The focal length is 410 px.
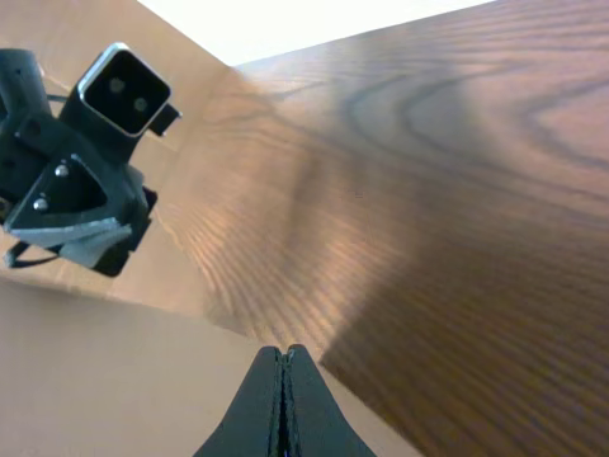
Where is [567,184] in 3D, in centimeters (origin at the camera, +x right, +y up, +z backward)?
(14.0, 2.3, -22.7)

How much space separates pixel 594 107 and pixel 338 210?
0.194 metres

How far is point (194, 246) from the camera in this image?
23.41 inches

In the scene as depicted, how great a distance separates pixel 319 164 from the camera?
0.423m

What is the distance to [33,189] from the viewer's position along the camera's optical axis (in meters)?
0.204

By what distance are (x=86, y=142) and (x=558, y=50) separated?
0.288 m

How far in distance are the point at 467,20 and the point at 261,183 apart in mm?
274

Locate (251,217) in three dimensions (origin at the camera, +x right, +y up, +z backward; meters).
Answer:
(-0.064, 0.013, -0.492)

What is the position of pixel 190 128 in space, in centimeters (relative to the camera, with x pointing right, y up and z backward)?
(-24.4, 21.3, -86.6)

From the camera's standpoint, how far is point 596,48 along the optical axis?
24.4 cm

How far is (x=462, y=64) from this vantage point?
12.72 inches

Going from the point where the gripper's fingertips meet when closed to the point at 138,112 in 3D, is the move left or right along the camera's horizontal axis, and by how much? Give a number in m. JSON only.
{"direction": "left", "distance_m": 0.098}

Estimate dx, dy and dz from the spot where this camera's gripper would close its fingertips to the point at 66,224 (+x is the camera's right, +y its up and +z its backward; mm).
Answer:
(-107, 37, -94)

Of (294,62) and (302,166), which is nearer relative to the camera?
(302,166)

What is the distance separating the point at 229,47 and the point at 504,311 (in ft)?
2.281

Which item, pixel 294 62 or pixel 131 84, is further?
pixel 294 62

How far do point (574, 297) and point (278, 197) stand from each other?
0.310 meters

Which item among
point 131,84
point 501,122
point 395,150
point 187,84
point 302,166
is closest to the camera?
point 131,84

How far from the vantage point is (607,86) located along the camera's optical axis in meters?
0.231

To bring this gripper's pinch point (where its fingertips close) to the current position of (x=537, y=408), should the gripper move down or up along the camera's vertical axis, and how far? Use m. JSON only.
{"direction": "down", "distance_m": 0.049}

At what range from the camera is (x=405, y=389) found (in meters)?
0.250

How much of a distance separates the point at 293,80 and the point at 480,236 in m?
0.384

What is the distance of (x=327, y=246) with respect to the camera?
359 mm

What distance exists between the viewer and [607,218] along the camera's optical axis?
0.206 m

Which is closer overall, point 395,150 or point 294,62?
point 395,150

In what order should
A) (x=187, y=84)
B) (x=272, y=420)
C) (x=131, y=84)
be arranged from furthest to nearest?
(x=187, y=84) → (x=131, y=84) → (x=272, y=420)

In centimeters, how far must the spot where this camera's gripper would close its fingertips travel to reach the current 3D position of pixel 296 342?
25.4
